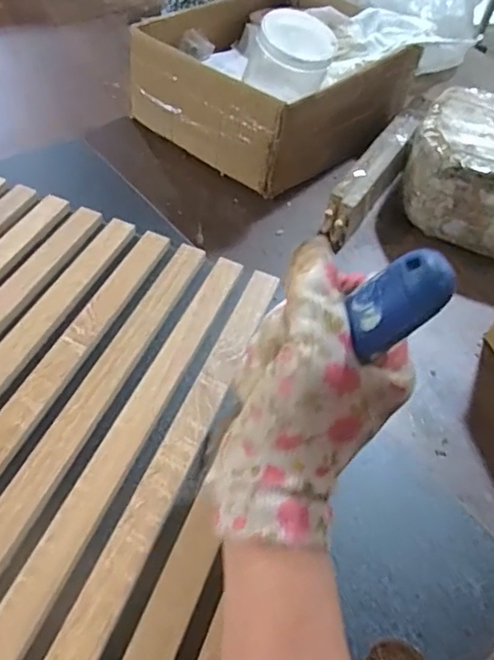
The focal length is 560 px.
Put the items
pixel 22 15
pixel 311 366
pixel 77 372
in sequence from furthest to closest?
pixel 22 15
pixel 77 372
pixel 311 366

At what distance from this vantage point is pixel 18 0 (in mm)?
934

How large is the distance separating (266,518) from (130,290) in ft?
0.727

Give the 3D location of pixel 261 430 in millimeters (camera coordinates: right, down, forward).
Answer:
(5, 40, 234)

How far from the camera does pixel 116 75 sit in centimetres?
78.1

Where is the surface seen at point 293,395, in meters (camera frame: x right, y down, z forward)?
(0.018, 0.025, 0.225)

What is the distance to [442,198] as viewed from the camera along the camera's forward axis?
59.5cm

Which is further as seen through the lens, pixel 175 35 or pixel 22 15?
pixel 22 15

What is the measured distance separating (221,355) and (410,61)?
1.716 feet

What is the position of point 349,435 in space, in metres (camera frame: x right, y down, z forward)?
(0.040, 0.041, 0.236)

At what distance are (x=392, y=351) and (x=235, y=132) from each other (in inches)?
17.40

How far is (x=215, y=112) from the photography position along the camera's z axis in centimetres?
61.4

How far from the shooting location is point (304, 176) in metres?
0.678

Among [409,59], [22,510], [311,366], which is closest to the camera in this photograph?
[311,366]

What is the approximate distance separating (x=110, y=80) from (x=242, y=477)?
710 millimetres

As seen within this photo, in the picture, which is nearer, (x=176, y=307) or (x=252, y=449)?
(x=252, y=449)

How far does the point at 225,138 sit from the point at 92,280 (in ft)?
1.004

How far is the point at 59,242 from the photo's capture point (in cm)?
42.6

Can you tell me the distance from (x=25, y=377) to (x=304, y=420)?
19.9cm

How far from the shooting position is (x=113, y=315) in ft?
1.266

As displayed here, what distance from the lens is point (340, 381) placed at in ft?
0.742

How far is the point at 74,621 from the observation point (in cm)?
27.1

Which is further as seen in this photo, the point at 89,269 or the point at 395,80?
the point at 395,80
